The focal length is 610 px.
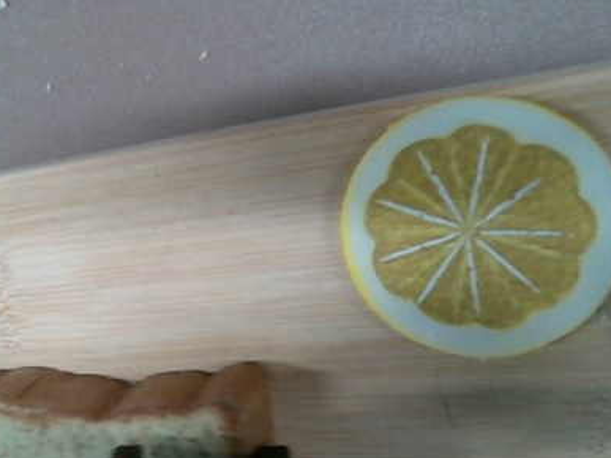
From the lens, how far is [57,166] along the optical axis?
159 mm

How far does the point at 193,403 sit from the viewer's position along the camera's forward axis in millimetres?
149

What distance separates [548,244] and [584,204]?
0.011 m

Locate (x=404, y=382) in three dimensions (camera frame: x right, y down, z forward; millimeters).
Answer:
(24, 38, 154)

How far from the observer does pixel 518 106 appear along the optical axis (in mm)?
130

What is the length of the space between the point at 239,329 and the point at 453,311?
0.054m

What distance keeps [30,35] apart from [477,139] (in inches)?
4.76

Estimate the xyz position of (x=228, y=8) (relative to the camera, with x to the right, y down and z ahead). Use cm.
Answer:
(-1.9, -5.4, 15.1)

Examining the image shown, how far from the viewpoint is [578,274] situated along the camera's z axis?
135 millimetres

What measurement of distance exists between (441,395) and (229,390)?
5.2 cm

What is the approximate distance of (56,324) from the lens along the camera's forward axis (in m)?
0.172

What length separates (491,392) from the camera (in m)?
0.150

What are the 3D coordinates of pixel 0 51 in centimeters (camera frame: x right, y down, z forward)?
(-8.7, -5.1, 16.7)

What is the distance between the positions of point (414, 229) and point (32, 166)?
0.368ft

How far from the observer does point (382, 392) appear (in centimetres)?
15.5

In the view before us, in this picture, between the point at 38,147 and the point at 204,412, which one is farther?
the point at 38,147

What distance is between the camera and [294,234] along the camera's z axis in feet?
0.491

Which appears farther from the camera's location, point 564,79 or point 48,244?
point 48,244

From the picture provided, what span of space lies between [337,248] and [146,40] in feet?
0.241

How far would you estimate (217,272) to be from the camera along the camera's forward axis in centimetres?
15.7
